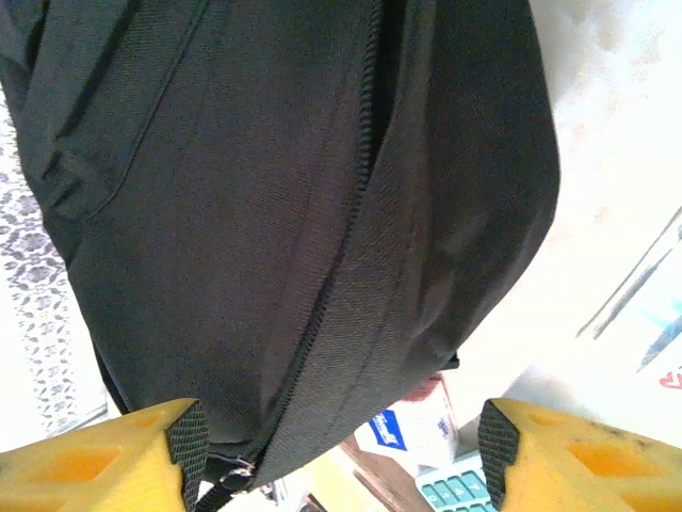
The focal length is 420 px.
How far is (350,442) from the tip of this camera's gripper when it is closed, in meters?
0.273

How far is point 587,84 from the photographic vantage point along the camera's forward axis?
0.178m

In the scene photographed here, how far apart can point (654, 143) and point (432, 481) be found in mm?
253

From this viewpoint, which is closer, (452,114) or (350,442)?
(452,114)

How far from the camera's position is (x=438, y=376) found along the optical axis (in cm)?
28.0

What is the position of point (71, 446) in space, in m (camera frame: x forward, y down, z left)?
(0.070, 0.032, 0.046)

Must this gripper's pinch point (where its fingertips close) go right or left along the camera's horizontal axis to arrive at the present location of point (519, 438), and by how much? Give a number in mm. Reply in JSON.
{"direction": "right", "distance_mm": 31}

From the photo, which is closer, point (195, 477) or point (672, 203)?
point (195, 477)

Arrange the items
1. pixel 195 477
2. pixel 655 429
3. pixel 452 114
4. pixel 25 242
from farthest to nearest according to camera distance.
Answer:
pixel 25 242 > pixel 655 429 > pixel 452 114 > pixel 195 477

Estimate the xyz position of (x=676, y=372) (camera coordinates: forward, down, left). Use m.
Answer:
(0.190, 0.051, -0.153)

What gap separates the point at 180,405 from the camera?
0.278 feet

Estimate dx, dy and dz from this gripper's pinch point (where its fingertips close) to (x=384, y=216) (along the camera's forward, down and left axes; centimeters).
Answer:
(1.4, -4.7, -1.0)

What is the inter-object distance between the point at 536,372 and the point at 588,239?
0.272ft

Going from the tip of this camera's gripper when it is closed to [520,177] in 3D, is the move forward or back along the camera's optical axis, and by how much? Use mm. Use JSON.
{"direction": "forward", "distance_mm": 50}

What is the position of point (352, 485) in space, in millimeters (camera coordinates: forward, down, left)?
(340, 184, -9)

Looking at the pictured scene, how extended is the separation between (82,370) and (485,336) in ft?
2.573

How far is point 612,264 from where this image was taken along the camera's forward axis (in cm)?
19.4

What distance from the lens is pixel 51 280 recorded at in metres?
0.596

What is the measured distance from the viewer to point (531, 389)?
0.240 metres

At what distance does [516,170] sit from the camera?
14.2cm

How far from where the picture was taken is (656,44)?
0.526 ft

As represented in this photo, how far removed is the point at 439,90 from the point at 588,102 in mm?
98

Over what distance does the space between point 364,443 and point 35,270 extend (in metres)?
0.521

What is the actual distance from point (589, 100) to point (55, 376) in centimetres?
86.4

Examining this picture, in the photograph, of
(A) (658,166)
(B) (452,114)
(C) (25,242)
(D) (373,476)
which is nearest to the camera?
(B) (452,114)

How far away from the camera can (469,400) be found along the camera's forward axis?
27.1 centimetres

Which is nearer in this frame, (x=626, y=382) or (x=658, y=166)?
(x=658, y=166)
